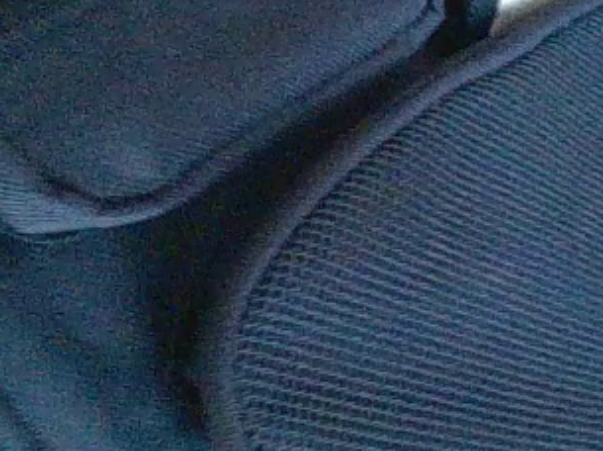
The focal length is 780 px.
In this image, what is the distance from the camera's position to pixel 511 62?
18.3 centimetres

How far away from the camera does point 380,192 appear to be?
149 millimetres

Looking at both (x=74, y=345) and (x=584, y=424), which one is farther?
(x=584, y=424)

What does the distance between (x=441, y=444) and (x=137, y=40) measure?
9.1 centimetres

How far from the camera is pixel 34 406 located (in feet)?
0.398

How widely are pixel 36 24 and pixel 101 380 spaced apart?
5.5 cm

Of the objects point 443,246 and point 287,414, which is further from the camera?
point 443,246

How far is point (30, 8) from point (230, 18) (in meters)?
0.034

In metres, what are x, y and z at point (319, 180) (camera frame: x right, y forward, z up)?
(0.003, 0.143, 0.008)

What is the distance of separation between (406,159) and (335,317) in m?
0.037

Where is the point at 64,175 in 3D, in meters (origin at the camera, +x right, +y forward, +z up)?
(-0.034, 0.116, 0.007)

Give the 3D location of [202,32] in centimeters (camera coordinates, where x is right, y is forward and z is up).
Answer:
(-1.6, 13.1, 3.1)

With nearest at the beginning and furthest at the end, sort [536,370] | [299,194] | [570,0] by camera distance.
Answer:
1. [299,194]
2. [536,370]
3. [570,0]

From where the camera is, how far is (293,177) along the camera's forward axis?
150 millimetres

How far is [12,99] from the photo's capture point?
11.2 cm

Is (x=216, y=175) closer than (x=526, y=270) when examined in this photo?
Yes

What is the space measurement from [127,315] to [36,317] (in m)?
0.015

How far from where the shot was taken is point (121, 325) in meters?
0.130

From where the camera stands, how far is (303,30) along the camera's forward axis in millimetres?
145

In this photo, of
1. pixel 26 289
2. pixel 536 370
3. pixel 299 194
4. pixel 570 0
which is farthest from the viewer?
pixel 570 0

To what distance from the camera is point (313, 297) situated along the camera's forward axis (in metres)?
0.137

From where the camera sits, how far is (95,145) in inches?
4.66

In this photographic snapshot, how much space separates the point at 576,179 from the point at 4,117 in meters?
0.130
